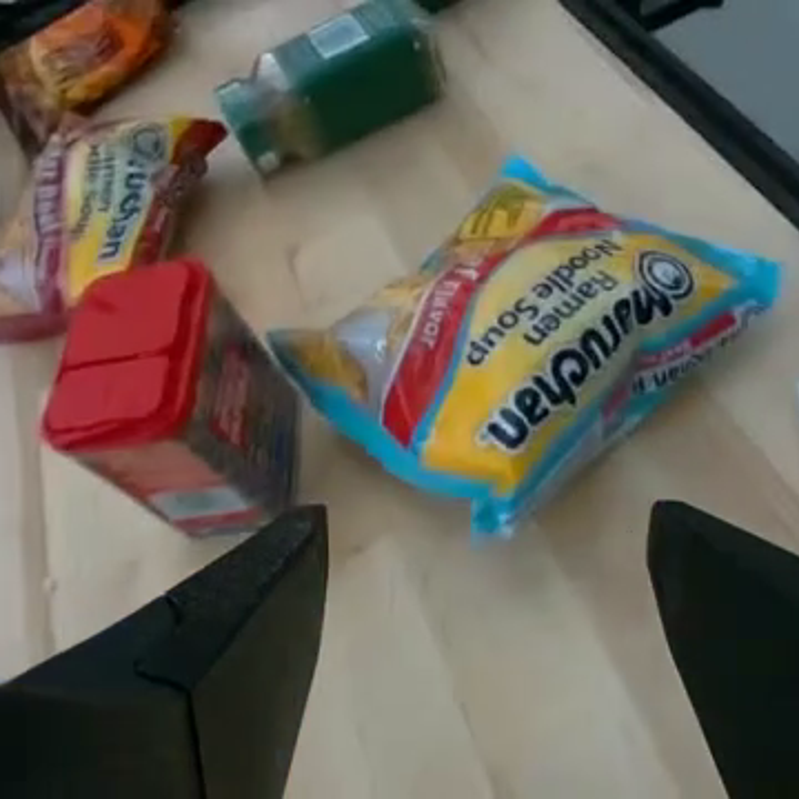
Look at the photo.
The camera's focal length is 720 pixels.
> If the green-lidded jar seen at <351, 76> were moved farther out on its current side of the gripper, which way would it go in the image, right or left? Format: JSON
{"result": "left"}
> A curtain drawn sideways across the camera's view hides the ramen noodle packet seen at <502, 362> sooner than the green-lidded jar. Was it drawn from the right or left? Format: JSON
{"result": "right"}
> Ranked by vertical place in the image, with rank 1 nearest the top edge, which of the ramen noodle packet seen at <502, 362> or the green-lidded jar has the higher-numbered rank? Format: JSON
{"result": "the ramen noodle packet"}
